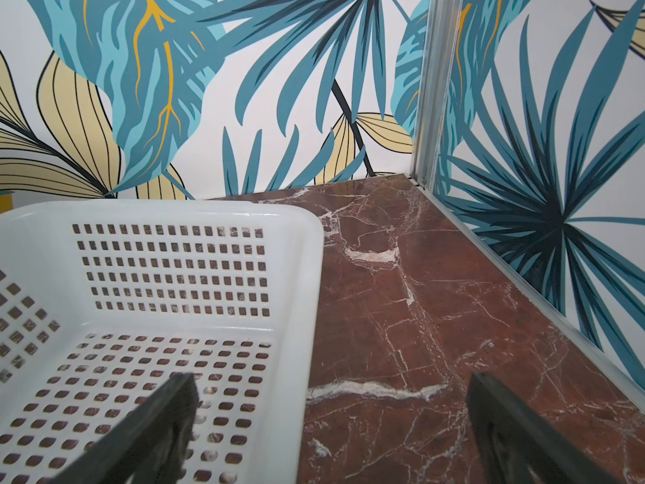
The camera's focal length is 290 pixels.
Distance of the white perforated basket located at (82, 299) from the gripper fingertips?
about 26.5 centimeters
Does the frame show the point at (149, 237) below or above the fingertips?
above
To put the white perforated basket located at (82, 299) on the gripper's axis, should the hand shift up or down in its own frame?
down
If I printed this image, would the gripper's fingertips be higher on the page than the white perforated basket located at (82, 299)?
no
